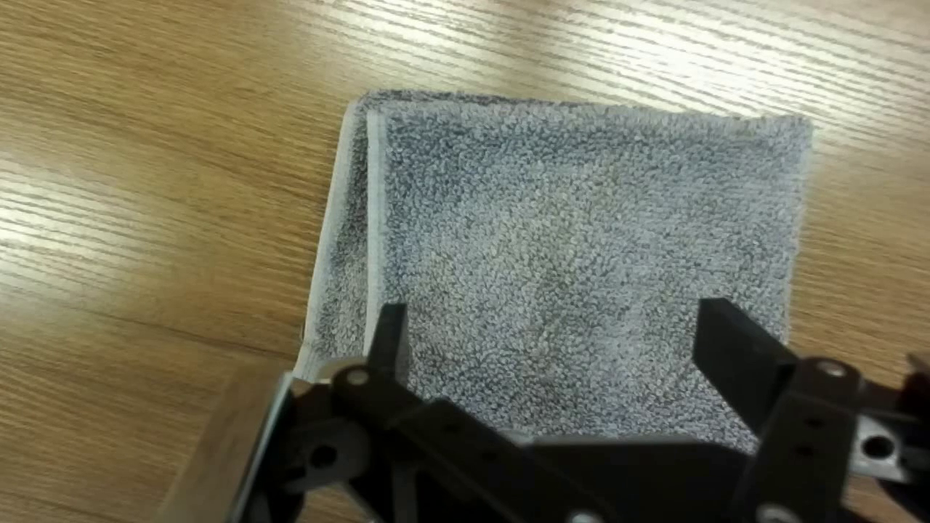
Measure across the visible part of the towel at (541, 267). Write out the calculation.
True size ≈ 17.9 cm
Opposite edges: (366, 255), (789, 284)
Apparent size = √((789 − 366)² + (284 − 255)²) = 424 px
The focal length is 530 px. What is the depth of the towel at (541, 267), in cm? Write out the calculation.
Depth = focal length × true size ÷ apparent size = 530 × 17.9 ÷ 424 = 22.4 cm
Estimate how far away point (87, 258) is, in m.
0.244
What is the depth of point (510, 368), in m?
0.232
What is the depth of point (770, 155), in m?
0.219
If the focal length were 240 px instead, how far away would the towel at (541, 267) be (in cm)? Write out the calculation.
Depth = focal length × true size ÷ apparent size = 240 × 17.9 ÷ 424 = 10.1 cm
